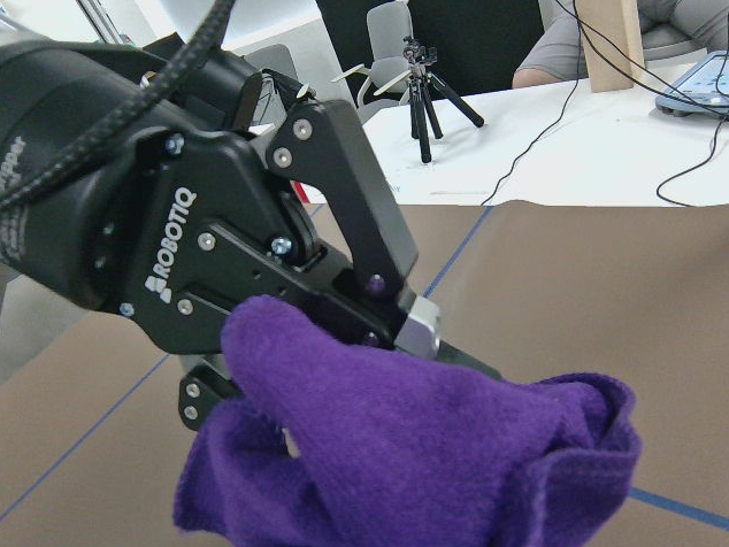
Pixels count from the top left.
### Let me know the depth of the surface at [278, 179].
17 centimetres

### Estimate the extra distance from the camera to the surface at [542, 367] compared with the surface at [97, 210].
42 centimetres

### checking depth order, the surface at [629, 299] or the surface at [192, 229] nearer the camera?
the surface at [192, 229]

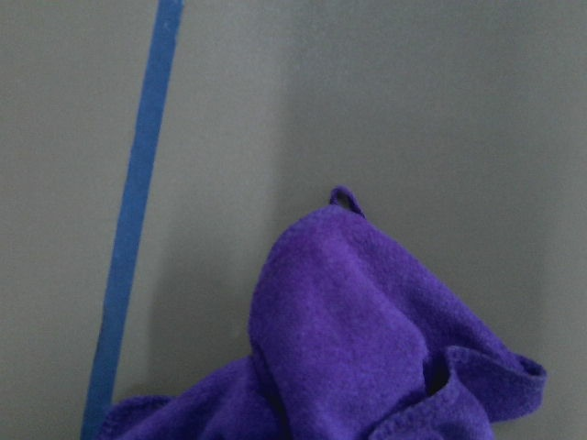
### Let me know the depth of the surface at [475, 167].
17 centimetres

### Estimate the extra distance from the camera to the surface at [101, 115] compared with the surface at [419, 347].
3 centimetres

### checking depth order, the surface at [386, 405] or the surface at [147, 67] nearer the camera?
the surface at [386, 405]

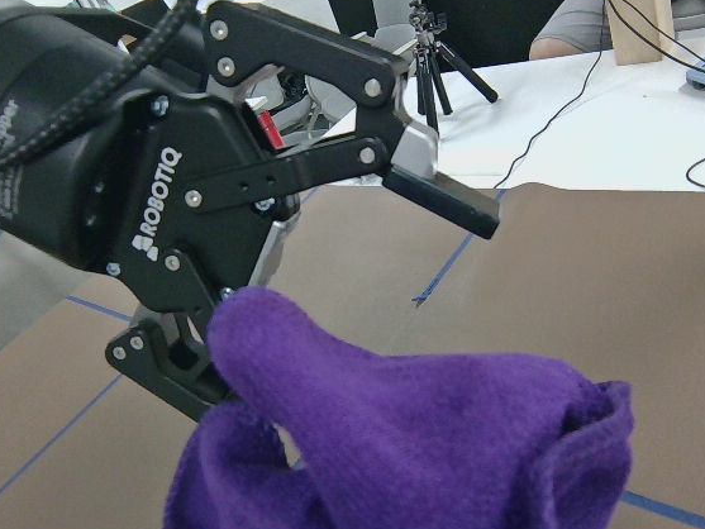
### Let me know the depth of the surface at [529, 333].
62 centimetres

### Estimate the extra distance from the camera to the surface at [161, 68] compared with the surface at [320, 389].
9 centimetres

### checking depth order, the surface at [209, 423] or the surface at [534, 136] nearer the camera?
the surface at [209, 423]

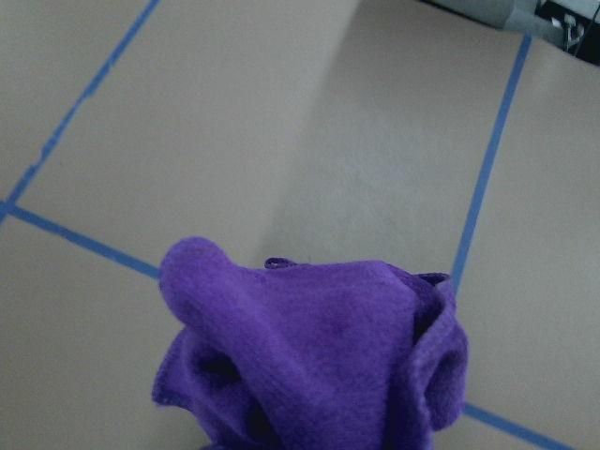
### Let me know the depth of the surface at [108, 369].
35 centimetres

### Estimate the extra distance from the camera to the surface at [21, 43] compared with the surface at [580, 390].
9 centimetres

